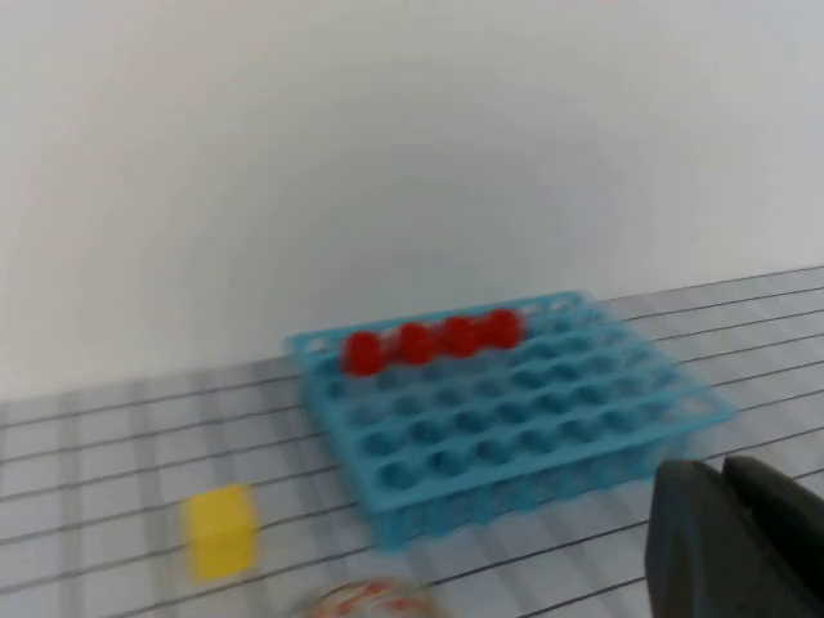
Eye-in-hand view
Operator: What's the z-distance of the yellow cube at (219,518) from the camera (cm)?
Robot: The depth is 47.2 cm.
Operator: What's the z-distance of the red-capped test tube at (365,357) from the camera (cm)?
Robot: The depth is 49.8 cm.
Operator: What's the spatial distance between the yellow cube at (219,518) and the red-capped test tube at (365,357) (cm)?
Robot: It's about 13.0 cm.
Operator: the red-capped test tube at (365,357) broader than 5 cm
Robot: nope
Operator: Is the yellow cube at (219,518) more than 10 cm in width?
Robot: nope
